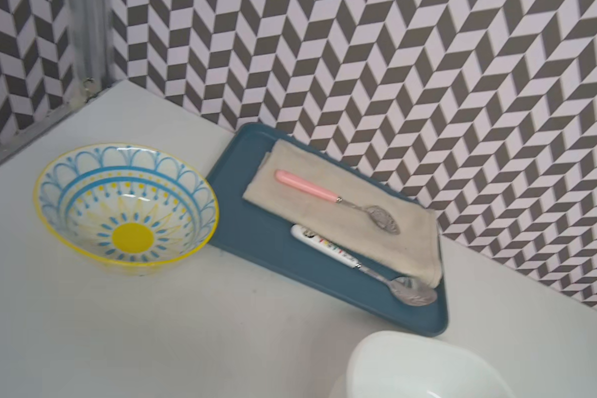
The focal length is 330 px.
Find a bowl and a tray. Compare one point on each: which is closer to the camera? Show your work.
Bowl: pixel (127, 204), depth ≈ 31.4 cm
Tray: pixel (254, 235), depth ≈ 36.6 cm
Depths: 31.4 < 36.6
Answer: bowl
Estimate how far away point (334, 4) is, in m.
0.374
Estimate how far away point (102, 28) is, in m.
0.413
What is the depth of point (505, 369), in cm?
41.1
